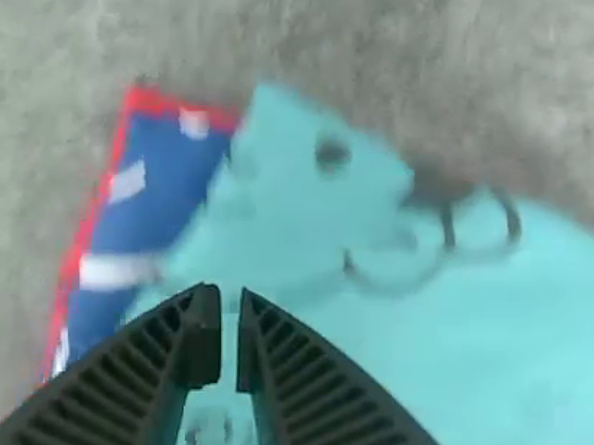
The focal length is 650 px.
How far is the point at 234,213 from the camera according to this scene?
18.1 cm

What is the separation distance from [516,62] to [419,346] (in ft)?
0.353

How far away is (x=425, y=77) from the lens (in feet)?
0.737

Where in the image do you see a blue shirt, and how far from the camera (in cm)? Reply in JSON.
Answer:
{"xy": [132, 211], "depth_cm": 17.3}

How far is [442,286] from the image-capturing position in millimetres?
197

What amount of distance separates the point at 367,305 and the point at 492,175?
0.239 feet

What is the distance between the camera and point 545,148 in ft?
0.771

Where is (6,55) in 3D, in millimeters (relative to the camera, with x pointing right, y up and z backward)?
(-89, 51, -194)

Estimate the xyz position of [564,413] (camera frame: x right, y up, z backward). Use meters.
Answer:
(0.079, -0.057, -0.200)

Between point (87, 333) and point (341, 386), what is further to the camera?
point (87, 333)

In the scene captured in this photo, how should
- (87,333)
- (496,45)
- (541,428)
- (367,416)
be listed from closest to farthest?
(367,416), (87,333), (541,428), (496,45)

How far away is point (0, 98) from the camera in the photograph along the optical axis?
0.638 ft

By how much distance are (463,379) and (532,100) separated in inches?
4.03

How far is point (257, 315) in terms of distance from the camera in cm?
12.2

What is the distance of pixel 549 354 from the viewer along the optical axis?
0.199 m

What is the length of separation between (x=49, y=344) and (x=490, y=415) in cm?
13.4

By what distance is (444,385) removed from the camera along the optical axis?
197mm

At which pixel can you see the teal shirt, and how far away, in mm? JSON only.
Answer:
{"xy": [484, 314], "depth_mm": 198}

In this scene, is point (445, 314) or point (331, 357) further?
point (445, 314)
